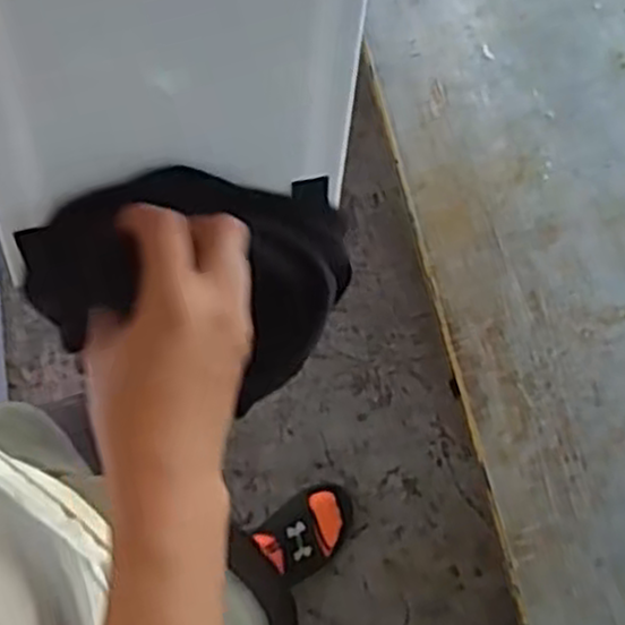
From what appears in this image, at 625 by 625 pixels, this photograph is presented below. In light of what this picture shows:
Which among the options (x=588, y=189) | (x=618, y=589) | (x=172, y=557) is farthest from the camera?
(x=588, y=189)

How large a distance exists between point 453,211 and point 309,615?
0.88 m

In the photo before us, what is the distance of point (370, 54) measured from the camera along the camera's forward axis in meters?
0.78

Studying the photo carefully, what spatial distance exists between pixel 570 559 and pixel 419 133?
0.39m

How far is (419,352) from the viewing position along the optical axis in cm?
146.7

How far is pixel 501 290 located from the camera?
0.72 m

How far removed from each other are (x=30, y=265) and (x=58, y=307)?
28 millimetres

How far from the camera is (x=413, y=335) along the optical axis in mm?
1468

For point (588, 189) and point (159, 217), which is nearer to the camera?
point (159, 217)

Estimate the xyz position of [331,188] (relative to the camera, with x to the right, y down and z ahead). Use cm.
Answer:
(1.3, -8.1, 53.3)

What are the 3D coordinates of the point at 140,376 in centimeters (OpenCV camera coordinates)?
(-8.2, 2.9, 42.5)

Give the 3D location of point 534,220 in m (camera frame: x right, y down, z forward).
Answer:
(0.203, -0.085, 0.735)

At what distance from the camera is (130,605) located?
0.40m

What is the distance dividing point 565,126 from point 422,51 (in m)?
0.15

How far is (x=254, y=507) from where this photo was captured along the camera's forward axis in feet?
4.73

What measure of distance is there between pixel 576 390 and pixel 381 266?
0.81 m

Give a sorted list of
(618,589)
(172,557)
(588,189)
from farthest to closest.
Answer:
(588,189) → (618,589) → (172,557)

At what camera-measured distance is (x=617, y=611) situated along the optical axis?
0.66 meters

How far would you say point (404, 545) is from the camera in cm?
141.7

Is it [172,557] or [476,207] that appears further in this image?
[476,207]

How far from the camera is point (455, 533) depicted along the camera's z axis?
55.40 inches

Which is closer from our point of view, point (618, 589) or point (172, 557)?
point (172, 557)

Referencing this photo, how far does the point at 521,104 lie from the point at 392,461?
0.82 m
